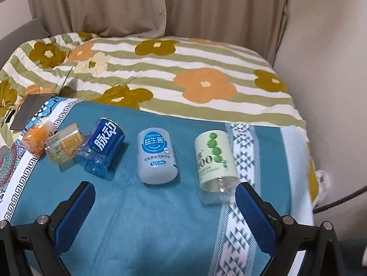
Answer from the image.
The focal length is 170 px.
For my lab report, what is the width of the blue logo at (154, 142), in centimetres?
approx. 3.7 cm
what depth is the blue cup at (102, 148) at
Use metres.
approx. 0.258 m
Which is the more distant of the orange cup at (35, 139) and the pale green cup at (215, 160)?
the orange cup
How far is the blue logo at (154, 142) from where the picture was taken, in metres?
approx. 0.256 m
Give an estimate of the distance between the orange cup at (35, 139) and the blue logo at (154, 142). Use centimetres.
approx. 26.2 cm
